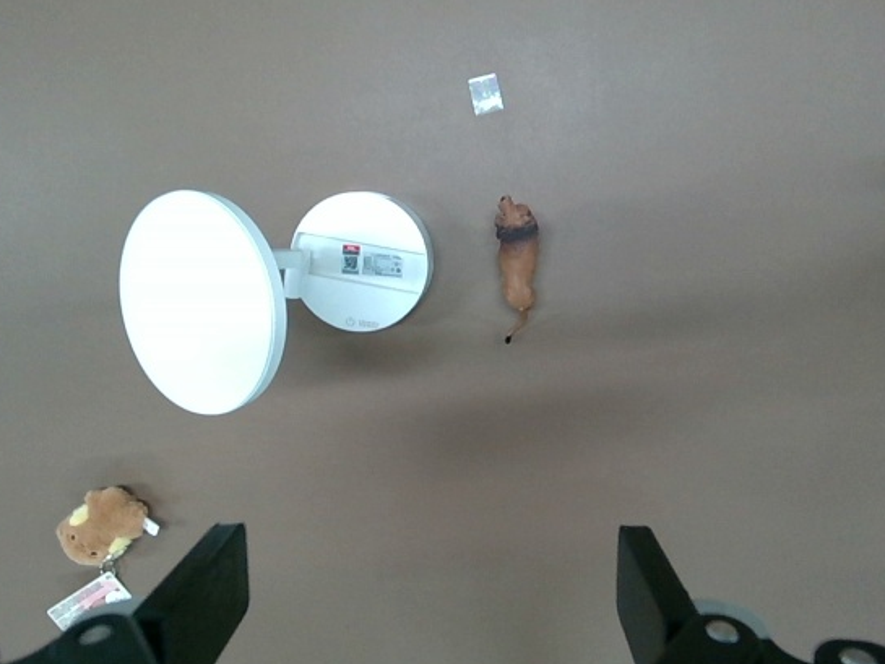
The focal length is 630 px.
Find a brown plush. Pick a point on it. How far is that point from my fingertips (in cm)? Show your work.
Where the fingertips would meet: at (434, 540), depth: about 16.4 cm
Brown plush: at (103, 526), depth: about 58.4 cm
Ahead = object depth - fingertip depth = 58.4 - 16.4 = 42.0 cm
Right of the fingertips: about -33.7 cm
Down from the fingertips: about 14.8 cm
Distance = sqrt(ahead^2 + right^2 + down^2) = sqrt(42.0^2 + (-33.7)^2 + 14.8^2) = 55.8 cm
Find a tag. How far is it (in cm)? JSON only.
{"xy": [106, 588], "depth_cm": 62.6}
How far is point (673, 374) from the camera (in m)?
0.553
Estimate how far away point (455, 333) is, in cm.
56.0
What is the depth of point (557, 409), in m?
0.565
